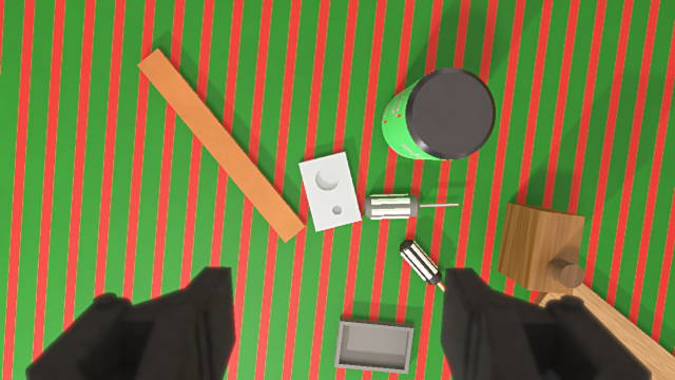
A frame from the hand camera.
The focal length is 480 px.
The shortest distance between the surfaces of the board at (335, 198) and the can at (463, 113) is 4.0 cm.
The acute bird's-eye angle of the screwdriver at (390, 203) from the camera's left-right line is 2 degrees.
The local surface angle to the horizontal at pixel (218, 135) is 1 degree.
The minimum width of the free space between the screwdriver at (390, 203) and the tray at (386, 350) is 10.1 cm.
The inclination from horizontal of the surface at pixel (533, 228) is 88 degrees.
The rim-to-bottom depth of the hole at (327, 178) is 0.4 cm.
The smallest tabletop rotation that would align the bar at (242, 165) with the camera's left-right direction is 51 degrees.
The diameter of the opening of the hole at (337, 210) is 0.9 cm.
